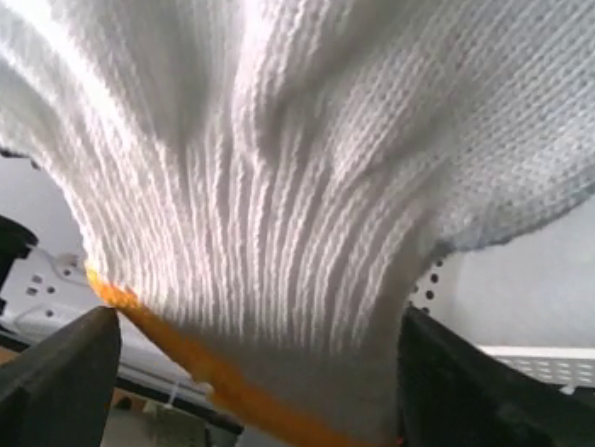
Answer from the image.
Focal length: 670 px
Range to the spot at (303, 17)? (Unit: cm)
8.4

What's the distance to the spot at (101, 425) from the camera position? (Unit: cm)
12.0

What depth does the camera see the spot at (264, 396) at? (Unit: cm)
12.5

Next, the distance between the spot at (101, 425) and the spot at (303, 17). (Unit: cm)
8.2

What's the as-the-crow-flies distance from the spot at (264, 396) to the spot at (344, 384)? (Unit: cm)
1.5

What's farther from the viewpoint: the spot at (277, 21) or the spot at (471, 298)?
spot at (471, 298)

Depth of the spot at (344, 384) from the viewer? (Unit: cm)
12.4

Guess how far the spot at (182, 201) is from the lens. (Unit: cm)
11.1

